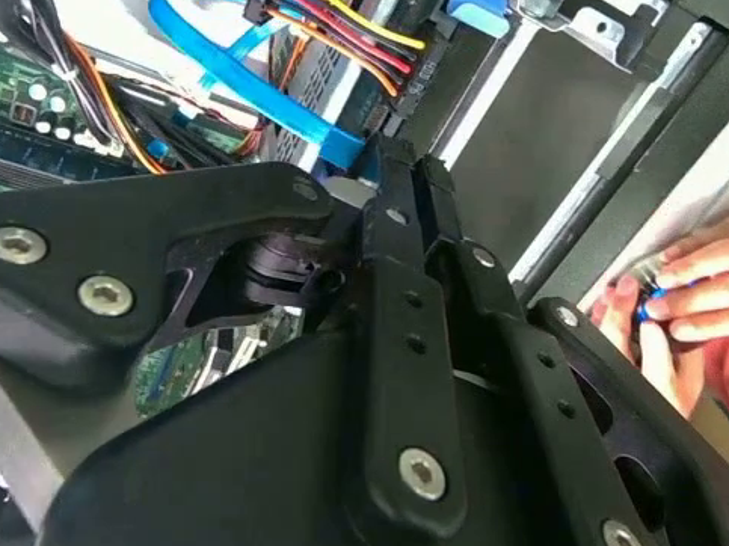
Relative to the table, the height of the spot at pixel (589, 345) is 24.6 cm.
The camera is 31.7 cm above the table.
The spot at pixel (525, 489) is 27.7 cm above the table.
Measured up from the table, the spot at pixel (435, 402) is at 27.1 cm.
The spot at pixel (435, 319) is 25.4 cm above the table.
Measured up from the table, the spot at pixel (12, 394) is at 26.9 cm.
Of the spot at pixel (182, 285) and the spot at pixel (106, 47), the spot at pixel (106, 47) is lower.
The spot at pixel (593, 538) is 28.8 cm above the table.
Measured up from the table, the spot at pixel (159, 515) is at 28.4 cm.
